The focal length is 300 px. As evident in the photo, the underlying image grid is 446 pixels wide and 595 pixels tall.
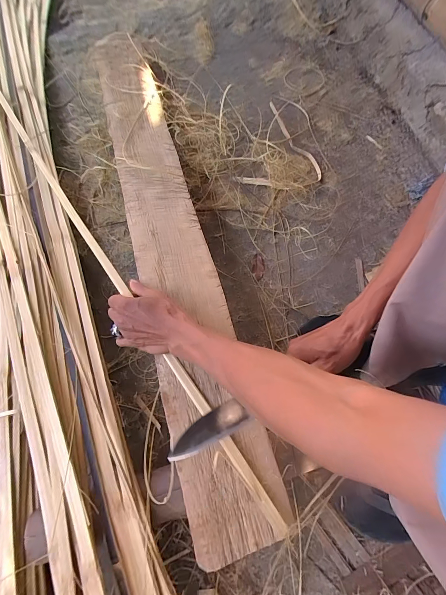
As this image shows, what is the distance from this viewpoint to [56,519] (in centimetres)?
37.7

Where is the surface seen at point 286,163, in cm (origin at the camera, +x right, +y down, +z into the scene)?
(14.7, -31.1, 68.8)

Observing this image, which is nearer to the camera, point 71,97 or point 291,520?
point 291,520

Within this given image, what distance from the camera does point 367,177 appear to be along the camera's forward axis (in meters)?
0.698

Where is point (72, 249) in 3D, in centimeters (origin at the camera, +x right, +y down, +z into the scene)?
(-28.3, -9.0, 55.6)

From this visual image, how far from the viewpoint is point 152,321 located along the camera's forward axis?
39.9 cm

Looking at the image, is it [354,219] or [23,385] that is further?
[354,219]

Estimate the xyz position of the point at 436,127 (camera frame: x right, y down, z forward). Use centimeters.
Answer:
(50.2, -39.9, 69.5)

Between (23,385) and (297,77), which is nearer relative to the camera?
(23,385)

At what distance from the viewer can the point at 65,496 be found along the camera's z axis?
1.264 feet

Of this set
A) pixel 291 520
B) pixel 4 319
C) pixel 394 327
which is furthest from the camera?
pixel 4 319

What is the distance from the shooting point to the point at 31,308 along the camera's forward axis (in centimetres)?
48.9

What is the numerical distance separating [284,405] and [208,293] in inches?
10.44

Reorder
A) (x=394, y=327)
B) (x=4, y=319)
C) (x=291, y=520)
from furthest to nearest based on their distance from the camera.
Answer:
1. (x=4, y=319)
2. (x=291, y=520)
3. (x=394, y=327)

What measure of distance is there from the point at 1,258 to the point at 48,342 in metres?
0.191

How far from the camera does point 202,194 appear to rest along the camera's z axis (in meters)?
0.667

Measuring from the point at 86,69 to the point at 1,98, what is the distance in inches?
9.38

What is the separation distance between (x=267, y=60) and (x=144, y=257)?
2.396 feet

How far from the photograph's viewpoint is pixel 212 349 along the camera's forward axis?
0.328m

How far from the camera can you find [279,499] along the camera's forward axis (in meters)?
0.357

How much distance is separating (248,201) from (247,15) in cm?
67.4

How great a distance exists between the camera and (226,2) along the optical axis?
911 millimetres

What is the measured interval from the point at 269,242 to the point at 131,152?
0.329 meters
